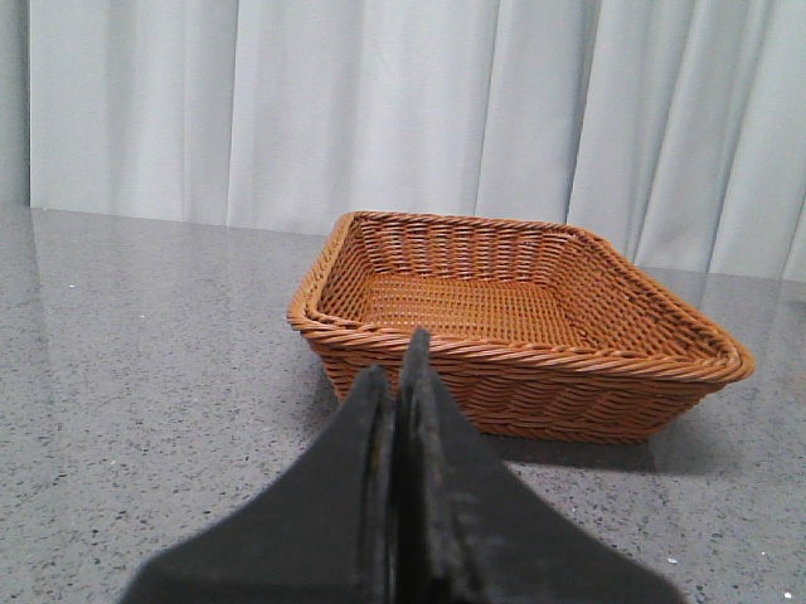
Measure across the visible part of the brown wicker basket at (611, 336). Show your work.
True span ≈ 23.7 cm
Edge pixels: (288, 311), (740, 345)
Span in pixels = √((740 − 288)² + (345 − 311)²) = 453 px
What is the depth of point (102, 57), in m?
0.74
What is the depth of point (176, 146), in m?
0.78
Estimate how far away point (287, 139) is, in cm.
76.8
